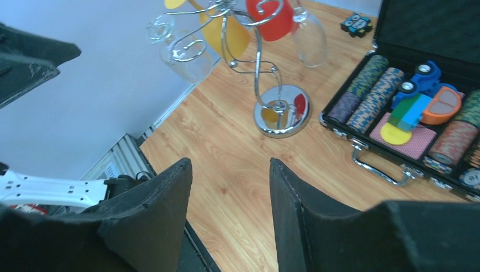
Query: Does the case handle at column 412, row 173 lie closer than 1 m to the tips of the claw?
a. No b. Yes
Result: b
